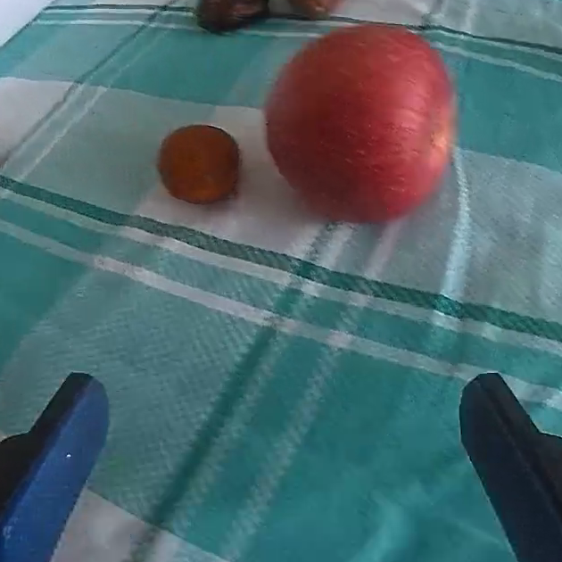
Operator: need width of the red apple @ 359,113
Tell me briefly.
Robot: The red apple @ 359,113 is approximately 6.0 centimeters in width.
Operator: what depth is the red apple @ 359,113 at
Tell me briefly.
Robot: The red apple @ 359,113 appears at a camera distance of 15.3 centimeters.
